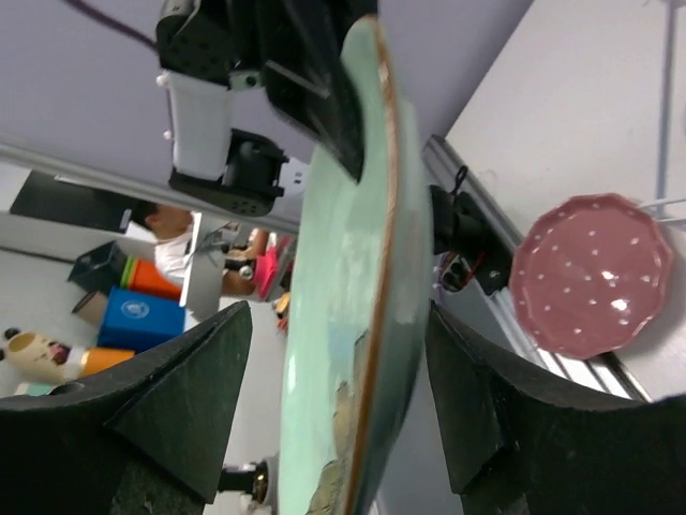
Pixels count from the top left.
Of the point at (600,70) and the point at (95,497), which is a longer way from the camera?
(A) the point at (95,497)
(B) the point at (600,70)
(B)
In this photo, does the point at (53,263) lie less than 5.7 m from the point the shot was taken from?
(A) No
(B) Yes
(B)
Estimate depth: the point at (276,123).
(A) 1.886 m
(B) 0.778 m
(C) 1.212 m
(B)
Need depth of the point at (48,347) from the camera.
(A) 10.484 m
(B) 3.723 m
(C) 2.218 m
(D) 6.247 m
(C)
